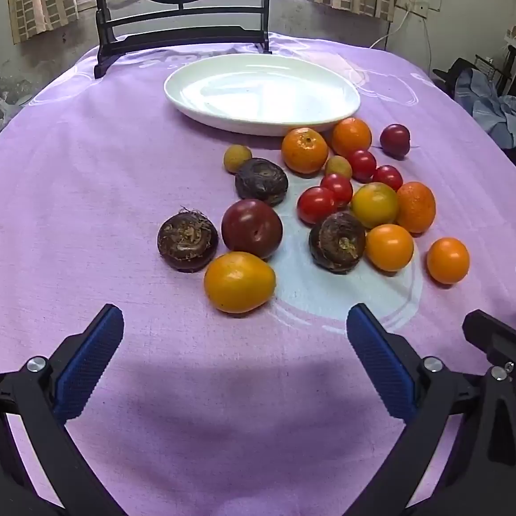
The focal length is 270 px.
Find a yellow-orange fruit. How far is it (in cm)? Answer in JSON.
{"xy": [239, 282], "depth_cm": 14.6}
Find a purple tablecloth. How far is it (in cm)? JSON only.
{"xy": [60, 204], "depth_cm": 22.1}
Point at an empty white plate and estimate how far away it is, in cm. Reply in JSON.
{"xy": [261, 92], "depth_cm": 34.8}
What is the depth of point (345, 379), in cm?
13.7
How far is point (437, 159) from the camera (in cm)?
27.9
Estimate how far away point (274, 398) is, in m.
0.13
